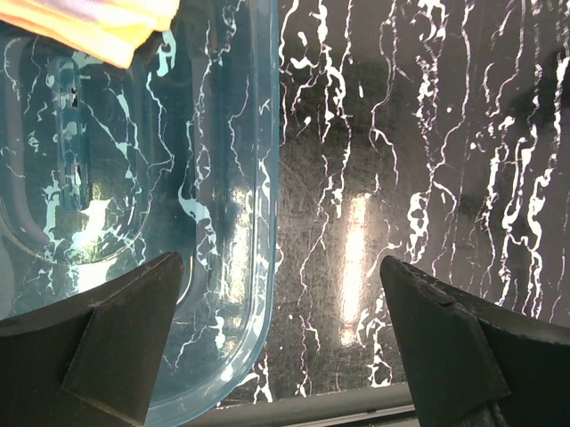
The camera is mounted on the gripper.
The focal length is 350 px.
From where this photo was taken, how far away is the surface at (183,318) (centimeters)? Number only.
28.5
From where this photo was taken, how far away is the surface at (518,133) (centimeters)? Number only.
38.1
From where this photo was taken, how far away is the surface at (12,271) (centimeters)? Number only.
24.1
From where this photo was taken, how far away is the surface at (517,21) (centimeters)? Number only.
36.4
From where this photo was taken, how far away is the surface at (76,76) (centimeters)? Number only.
24.1
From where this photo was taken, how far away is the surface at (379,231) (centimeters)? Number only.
33.6
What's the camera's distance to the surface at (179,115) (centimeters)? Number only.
26.7
